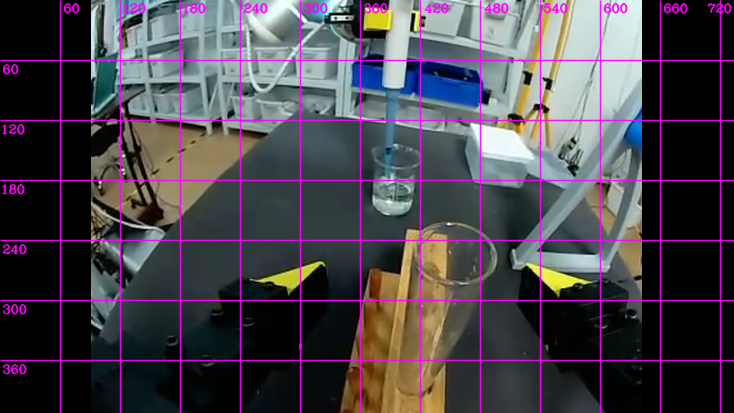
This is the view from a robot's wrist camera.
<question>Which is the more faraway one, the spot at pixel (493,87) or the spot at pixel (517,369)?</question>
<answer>spot at pixel (493,87)</answer>
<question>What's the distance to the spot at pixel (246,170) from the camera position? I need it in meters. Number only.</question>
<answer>0.45</answer>
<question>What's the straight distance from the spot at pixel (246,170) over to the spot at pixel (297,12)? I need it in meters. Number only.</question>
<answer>0.29</answer>
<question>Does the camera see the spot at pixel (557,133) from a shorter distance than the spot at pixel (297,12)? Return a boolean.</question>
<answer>false</answer>
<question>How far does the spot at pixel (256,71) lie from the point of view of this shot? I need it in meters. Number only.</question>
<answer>1.91</answer>
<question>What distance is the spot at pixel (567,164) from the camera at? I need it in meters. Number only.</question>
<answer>2.01</answer>
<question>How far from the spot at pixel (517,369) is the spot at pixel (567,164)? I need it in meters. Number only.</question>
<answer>2.56</answer>
